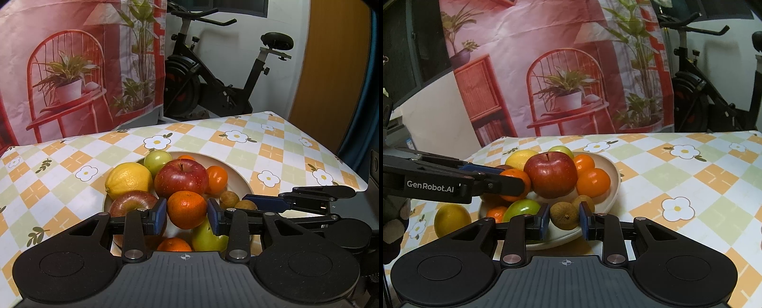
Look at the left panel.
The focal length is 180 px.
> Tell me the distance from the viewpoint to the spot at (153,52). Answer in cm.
98.5 centimeters
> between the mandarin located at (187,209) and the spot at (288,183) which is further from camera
the spot at (288,183)
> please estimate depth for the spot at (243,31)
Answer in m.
1.035 meters
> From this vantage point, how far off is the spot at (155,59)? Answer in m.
1.027 meters
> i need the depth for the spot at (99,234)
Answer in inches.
2.8 inches
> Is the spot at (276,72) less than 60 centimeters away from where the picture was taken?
no
